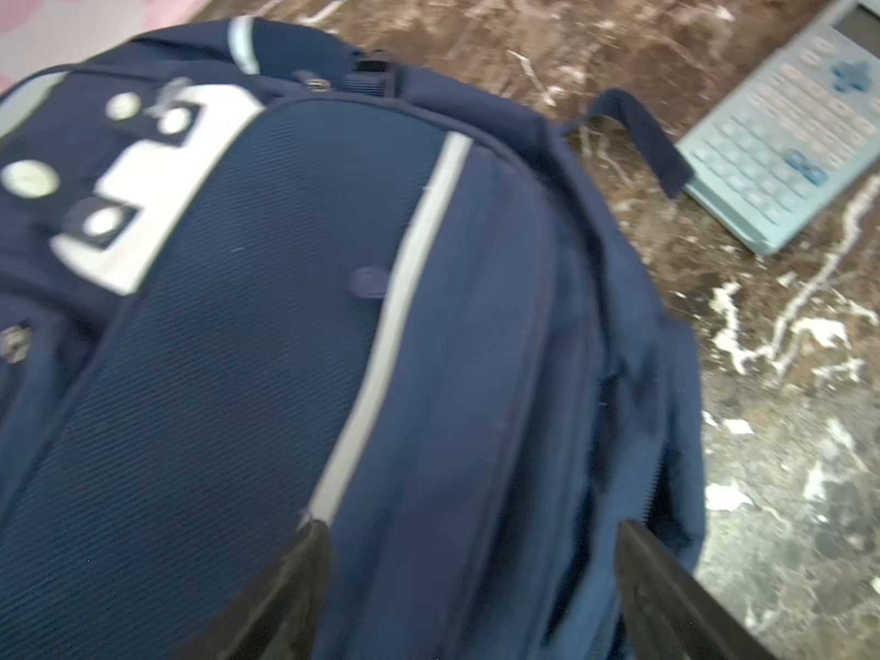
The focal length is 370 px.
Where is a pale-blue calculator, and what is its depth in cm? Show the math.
Position in the image: (808, 122)
Opposite edges: (774, 54), (874, 161)
Size in pixels = √((874 - 774)² + (161 - 54)²) = 146 px
True size ≈ 8.3 cm
Distance from the camera = focal length · true size / size in pixels = 370 · 8.3 / 146 = 21.0 cm
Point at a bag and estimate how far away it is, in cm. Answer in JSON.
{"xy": [309, 301], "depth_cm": 14.7}
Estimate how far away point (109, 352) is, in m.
0.146
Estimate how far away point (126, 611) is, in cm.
12.1
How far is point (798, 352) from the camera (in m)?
0.211
